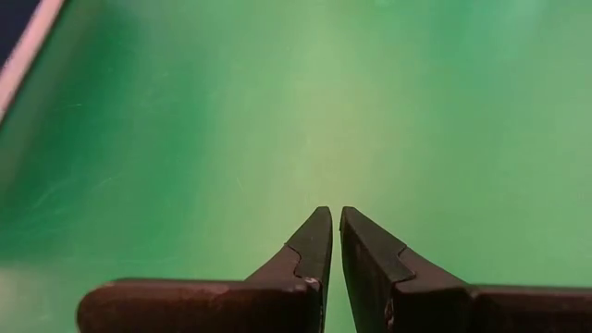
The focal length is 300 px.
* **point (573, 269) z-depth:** 6.1 inches
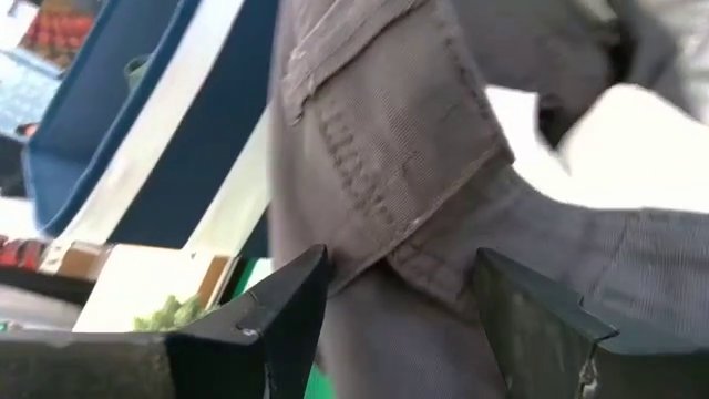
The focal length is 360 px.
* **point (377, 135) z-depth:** 4.8 inches
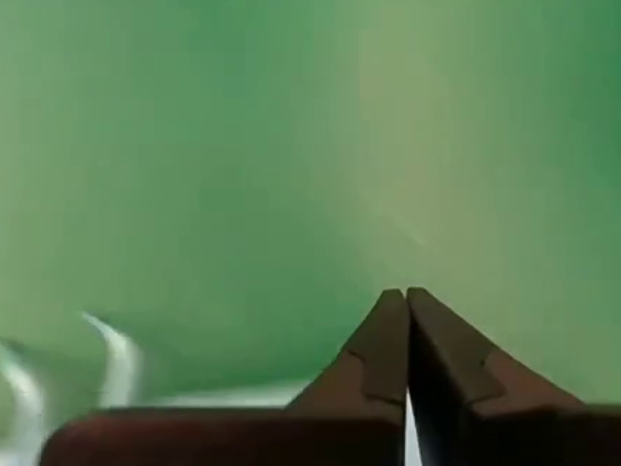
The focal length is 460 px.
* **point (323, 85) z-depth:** 8.3 inches
